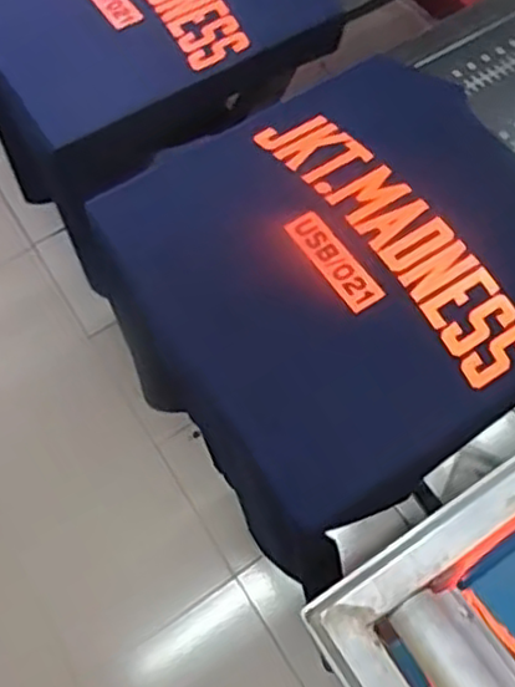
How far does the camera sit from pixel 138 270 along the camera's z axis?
0.78m

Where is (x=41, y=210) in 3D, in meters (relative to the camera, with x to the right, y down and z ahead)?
(-0.462, -0.295, 1.771)

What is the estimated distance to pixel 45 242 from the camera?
5.789 feet

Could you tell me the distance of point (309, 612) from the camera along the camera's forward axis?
1.782 ft

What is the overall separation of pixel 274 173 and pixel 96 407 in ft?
2.80

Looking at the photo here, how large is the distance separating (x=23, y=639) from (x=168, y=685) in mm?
262

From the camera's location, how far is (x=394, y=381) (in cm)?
63.3

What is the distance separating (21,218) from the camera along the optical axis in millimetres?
1792

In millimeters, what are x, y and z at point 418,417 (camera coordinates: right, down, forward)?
(130, 58, 615)

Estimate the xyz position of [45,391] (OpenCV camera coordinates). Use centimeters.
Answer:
(-39.7, 8.7, 156.7)

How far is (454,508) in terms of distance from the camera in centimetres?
55.8

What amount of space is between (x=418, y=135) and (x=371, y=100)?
6.7 cm

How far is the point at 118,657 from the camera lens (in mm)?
1364

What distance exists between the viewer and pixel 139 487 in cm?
146.0

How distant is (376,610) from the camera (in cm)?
53.6
